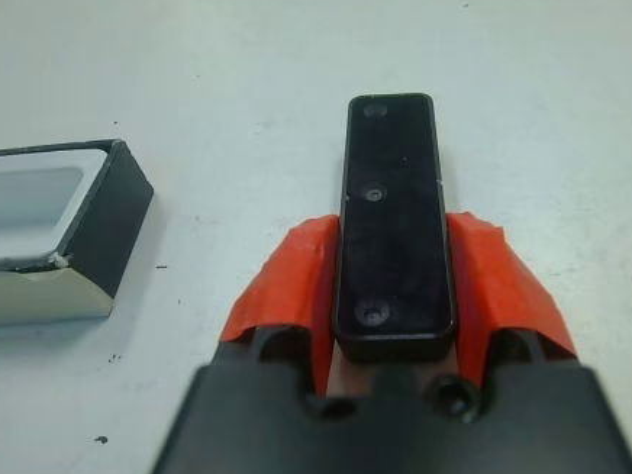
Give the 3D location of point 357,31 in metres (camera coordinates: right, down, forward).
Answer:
(0.020, -0.094, 0.205)

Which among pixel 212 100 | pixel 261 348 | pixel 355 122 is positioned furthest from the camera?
pixel 212 100

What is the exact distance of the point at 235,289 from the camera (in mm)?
122

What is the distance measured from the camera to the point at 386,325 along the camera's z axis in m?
0.09

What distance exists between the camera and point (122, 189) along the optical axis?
0.14 metres

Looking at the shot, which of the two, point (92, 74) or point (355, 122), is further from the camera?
point (92, 74)

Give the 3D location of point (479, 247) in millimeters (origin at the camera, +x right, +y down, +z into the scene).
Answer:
(35, 2, 90)

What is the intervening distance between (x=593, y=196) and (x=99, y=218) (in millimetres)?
140

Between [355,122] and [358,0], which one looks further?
[358,0]

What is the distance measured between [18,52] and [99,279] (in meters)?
0.17

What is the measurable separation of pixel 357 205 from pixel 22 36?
22.5cm

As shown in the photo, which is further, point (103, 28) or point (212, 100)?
point (103, 28)

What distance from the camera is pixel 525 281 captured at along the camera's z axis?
3.10 inches

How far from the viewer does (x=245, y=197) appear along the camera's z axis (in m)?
0.14

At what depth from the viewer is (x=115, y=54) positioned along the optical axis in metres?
0.22

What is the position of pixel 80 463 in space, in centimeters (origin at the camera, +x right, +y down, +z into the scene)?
(-5.0, 4.9, 9.8)

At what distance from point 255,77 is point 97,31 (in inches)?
3.98

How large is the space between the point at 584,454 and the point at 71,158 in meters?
0.14

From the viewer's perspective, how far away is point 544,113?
0.491 ft

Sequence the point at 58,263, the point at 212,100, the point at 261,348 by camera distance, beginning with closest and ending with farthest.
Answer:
the point at 261,348 → the point at 58,263 → the point at 212,100

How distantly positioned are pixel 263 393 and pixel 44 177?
4.35 inches

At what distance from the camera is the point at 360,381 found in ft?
0.32

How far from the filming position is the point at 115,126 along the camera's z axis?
0.18m
